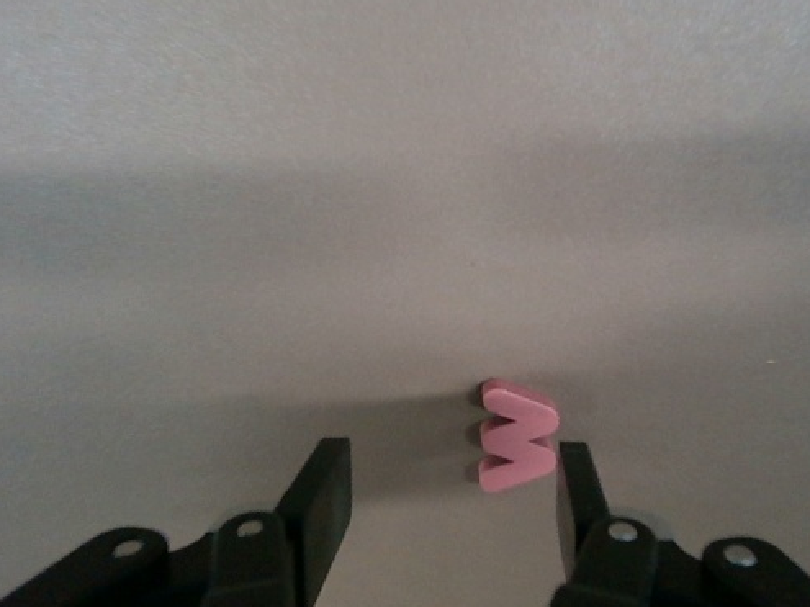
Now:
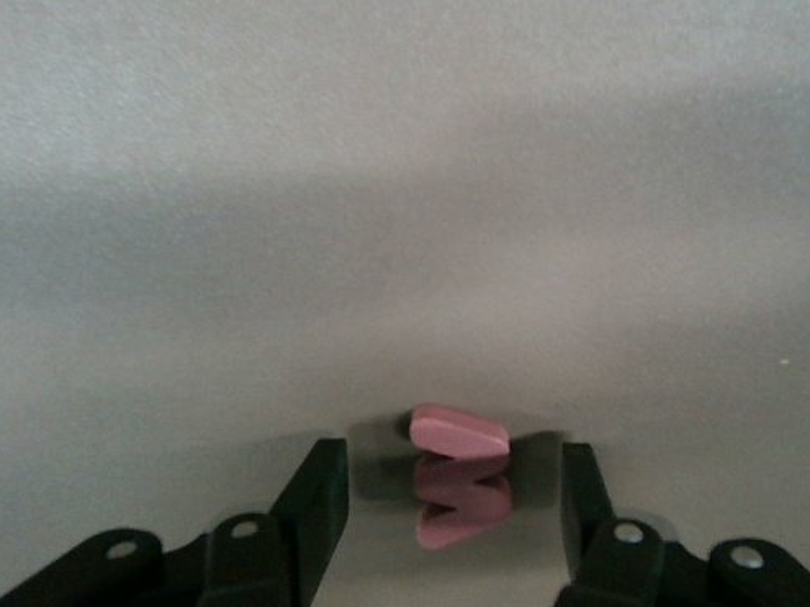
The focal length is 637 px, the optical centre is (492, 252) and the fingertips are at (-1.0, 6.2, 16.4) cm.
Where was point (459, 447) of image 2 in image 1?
[518, 412]
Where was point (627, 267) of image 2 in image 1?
[643, 277]
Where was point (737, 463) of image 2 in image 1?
[731, 442]
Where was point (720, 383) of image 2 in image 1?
[721, 376]
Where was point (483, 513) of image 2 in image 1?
[536, 465]
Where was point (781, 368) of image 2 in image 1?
[768, 367]
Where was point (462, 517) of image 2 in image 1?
[518, 468]
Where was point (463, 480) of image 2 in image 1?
[519, 438]
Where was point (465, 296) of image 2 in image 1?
[501, 290]
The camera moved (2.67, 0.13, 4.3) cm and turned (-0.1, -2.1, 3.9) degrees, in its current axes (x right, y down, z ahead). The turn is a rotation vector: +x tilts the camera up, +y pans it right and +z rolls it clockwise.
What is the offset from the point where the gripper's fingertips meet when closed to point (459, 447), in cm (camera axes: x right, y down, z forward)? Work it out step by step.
Same point in image 1: (518, 412)
Lens distortion: small
With the camera's turn undone = (518, 412) rotated by (0.1, 2.1, -3.9) degrees = (552, 408)
Disparity in x = 552 - 459 = 93 px
Pixels from centre = 552 - 492 = 60 px
Depth = (focal length * move right - pixels from centre * move ahead) / disparity = (637 * 2.67 - 60 * 4.3) / 93 = (1700.79 - 258) / 93 = 1442.79 / 93 = 15.5 cm
Right of the camera = (x - centre x) * depth / focal length = (459 - 492) * 15.5 / 637 = -0.8 cm
Down from the camera = (y - centre y) * depth / focal length = (447 - 252) * 15.5 / 637 = 4.7 cm
Offset = (right, down, depth) - fingertips = (-0.8, 4.7, 15.5) - (-1.0, 6.2, 16.4) = (0.2, -1.5, -0.9) cm
Between the fingers? maybe
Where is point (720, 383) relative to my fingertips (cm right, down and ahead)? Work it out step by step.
Same point in image 1: (721, 376)
Lens distortion: small
With the camera's turn undone = (721, 376) rotated by (0.1, 2.1, -3.9) degrees = (756, 360)
Disparity in x = 756 - 720 = 36 px
Pixels from centre = 756 - 492 = 264 px
Depth = (focal length * move right - pixels from centre * move ahead) / disparity = (637 * 2.67 - 264 * 4.3) / 36 = (1700.79 - 1135.2) / 36 = 565.59 / 36 = 15.7 cm
Right of the camera = (x - centre x) * depth / focal length = (720 - 492) * 15.7 / 637 = 5.6 cm
Down from the camera = (y - centre y) * depth / focal length = (383 - 252) * 15.7 / 637 = 3.2 cm
Offset = (right, down, depth) - fingertips = (5.6, 3.2, 15.7) - (-1.0, 6.2, 16.4) = (6.6, -3.0, -0.7) cm
Between the fingers? no
